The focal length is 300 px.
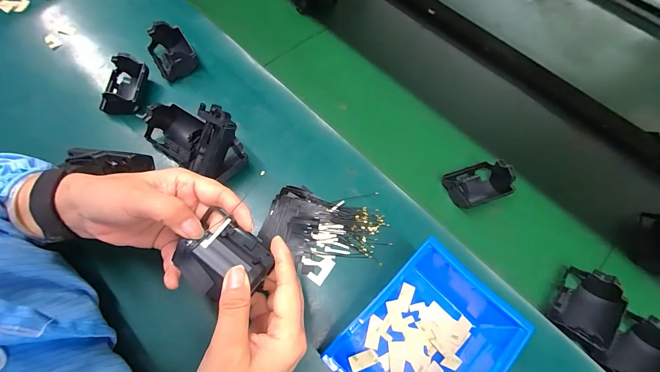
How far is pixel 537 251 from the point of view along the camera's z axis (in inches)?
14.12

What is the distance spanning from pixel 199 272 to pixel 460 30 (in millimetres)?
545

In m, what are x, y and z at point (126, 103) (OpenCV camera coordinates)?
(-0.255, -0.103, 0.374)

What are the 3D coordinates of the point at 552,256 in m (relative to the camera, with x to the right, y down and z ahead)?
(0.263, 0.083, 0.353)

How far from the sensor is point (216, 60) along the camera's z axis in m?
0.438

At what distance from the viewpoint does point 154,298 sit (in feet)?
1.031

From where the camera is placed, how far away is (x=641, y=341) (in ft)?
1.025

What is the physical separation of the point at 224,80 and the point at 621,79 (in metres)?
0.741

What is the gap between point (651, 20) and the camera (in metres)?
0.562

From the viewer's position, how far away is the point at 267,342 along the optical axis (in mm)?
189

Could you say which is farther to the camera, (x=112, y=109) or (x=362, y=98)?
(x=362, y=98)

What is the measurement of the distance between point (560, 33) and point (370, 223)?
52.6 centimetres

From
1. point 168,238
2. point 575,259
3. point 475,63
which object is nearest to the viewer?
point 168,238

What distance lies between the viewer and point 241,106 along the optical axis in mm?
413

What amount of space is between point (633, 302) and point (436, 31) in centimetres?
46.7

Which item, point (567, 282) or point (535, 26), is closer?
point (567, 282)

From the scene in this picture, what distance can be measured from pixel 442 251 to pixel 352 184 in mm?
136

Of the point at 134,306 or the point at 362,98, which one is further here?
the point at 362,98

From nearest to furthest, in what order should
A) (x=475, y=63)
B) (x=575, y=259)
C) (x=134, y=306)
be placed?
(x=134, y=306) → (x=575, y=259) → (x=475, y=63)

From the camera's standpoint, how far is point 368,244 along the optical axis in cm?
33.5

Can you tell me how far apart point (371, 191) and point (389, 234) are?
2.21 inches

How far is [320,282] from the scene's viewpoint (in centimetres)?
31.7

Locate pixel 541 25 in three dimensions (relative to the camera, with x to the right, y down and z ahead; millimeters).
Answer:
(386, -293, 545)
